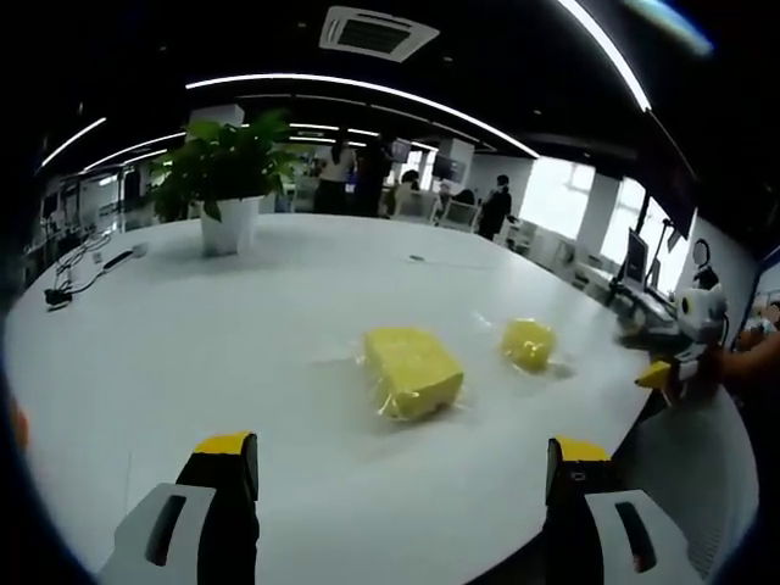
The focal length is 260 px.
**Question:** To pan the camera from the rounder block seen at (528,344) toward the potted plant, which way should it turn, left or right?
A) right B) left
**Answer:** B

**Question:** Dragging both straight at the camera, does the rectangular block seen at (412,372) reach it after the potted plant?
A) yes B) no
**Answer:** B

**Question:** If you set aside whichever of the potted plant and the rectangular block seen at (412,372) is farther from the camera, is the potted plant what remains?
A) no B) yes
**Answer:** A

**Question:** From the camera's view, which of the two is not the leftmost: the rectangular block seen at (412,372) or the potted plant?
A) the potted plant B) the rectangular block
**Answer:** B

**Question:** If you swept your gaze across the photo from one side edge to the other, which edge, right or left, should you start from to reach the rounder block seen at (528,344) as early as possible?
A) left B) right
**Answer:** B

